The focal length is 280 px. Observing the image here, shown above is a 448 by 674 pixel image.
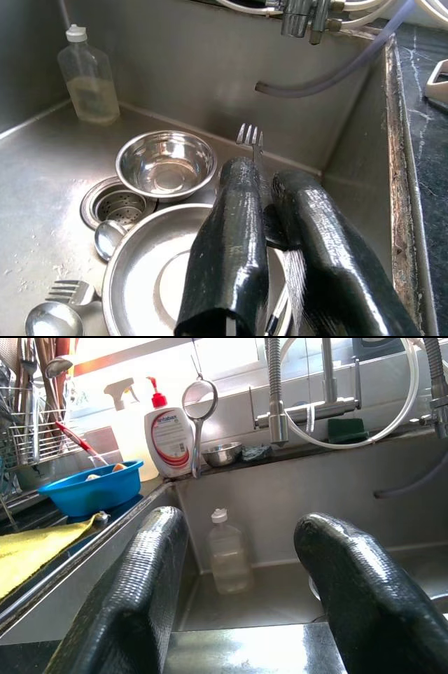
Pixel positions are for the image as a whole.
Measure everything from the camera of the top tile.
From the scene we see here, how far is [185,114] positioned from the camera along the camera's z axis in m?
0.52

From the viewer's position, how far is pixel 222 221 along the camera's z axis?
0.205 feet

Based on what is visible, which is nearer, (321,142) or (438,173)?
(438,173)

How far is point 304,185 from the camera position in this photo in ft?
0.26

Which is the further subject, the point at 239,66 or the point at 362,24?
the point at 239,66

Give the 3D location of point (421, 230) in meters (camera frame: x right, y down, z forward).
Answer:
(0.076, 0.025, 0.111)

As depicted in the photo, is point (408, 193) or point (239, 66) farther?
point (239, 66)

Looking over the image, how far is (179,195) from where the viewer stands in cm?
38.2

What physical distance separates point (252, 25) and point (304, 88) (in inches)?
4.35

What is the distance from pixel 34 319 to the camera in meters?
0.28

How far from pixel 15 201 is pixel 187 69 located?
320 mm

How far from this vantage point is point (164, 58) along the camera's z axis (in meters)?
0.47

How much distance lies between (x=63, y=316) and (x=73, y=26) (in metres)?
0.40

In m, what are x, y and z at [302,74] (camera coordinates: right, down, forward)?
(0.103, -0.124, 0.384)

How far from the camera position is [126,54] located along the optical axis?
1.631ft

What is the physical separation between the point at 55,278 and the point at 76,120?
0.31 meters

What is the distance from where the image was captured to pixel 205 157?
1.439 feet
